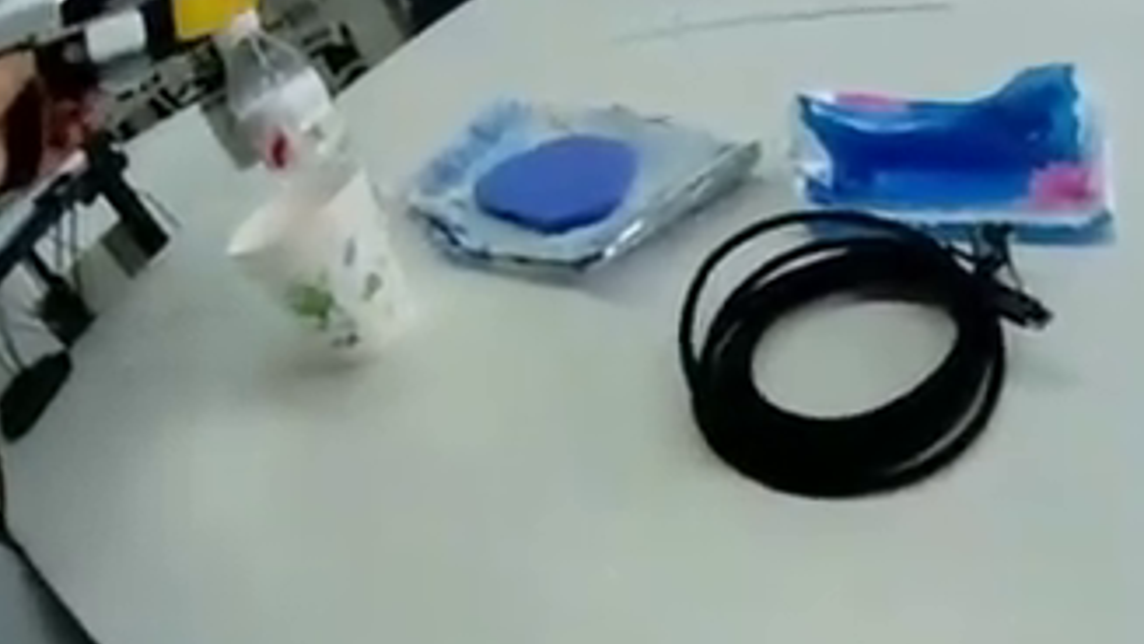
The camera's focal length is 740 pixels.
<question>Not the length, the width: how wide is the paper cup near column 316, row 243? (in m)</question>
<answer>Around 0.059 m</answer>
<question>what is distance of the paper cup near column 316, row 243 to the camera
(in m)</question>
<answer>Around 0.297 m</answer>
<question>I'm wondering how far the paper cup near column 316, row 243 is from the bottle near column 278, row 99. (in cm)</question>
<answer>Around 18.2 cm</answer>
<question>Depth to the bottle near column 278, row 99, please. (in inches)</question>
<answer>Around 16.1 in</answer>
